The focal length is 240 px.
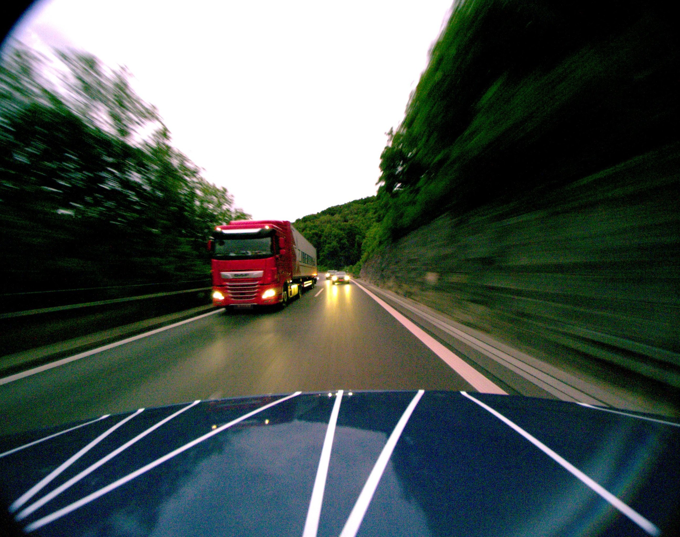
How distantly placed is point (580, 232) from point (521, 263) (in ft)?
3.76

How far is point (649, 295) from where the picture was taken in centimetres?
275

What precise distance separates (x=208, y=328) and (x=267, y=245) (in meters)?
4.42

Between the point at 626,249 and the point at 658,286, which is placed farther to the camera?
the point at 626,249

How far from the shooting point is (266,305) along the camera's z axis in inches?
353

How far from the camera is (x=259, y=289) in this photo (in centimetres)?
880

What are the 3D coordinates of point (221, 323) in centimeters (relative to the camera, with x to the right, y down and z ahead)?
(-408, 177, 814)

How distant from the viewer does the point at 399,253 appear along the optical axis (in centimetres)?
1652

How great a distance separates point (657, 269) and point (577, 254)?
1020 mm

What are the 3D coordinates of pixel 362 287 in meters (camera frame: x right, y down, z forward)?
(1.78, 1.42, 20.38)

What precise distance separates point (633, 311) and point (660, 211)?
126 centimetres

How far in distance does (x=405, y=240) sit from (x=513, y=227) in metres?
10.5

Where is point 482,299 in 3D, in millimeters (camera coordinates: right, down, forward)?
(3366, 685, 5713)

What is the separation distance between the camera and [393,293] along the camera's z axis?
14.5m

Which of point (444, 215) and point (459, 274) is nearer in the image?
point (459, 274)

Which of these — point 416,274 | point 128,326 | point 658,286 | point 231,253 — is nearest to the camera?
point 658,286

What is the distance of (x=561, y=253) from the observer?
4026 mm

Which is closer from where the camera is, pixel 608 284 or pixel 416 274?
pixel 608 284

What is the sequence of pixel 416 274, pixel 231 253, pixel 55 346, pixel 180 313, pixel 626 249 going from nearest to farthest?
1. pixel 626 249
2. pixel 55 346
3. pixel 180 313
4. pixel 231 253
5. pixel 416 274

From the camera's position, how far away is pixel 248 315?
9366mm

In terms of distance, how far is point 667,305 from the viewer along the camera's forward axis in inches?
101

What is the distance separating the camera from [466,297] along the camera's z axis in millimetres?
6483

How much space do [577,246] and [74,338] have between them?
33.4 feet
